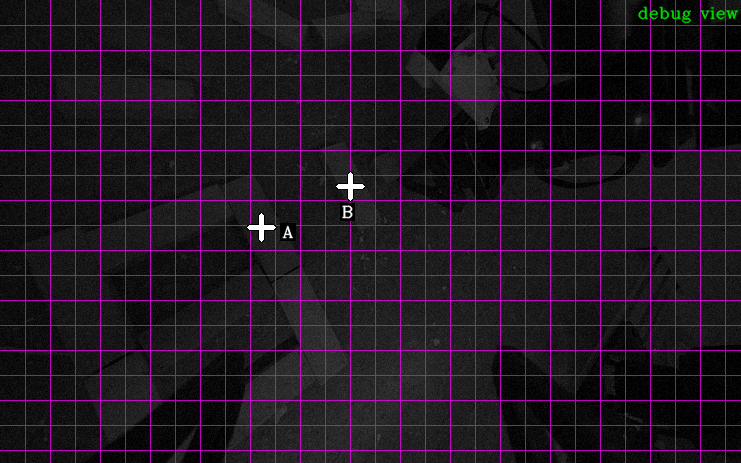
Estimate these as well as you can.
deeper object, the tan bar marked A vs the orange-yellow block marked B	the orange-yellow block
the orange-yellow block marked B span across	3.2cm
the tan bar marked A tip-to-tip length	8.8cm
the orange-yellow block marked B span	9.0cm
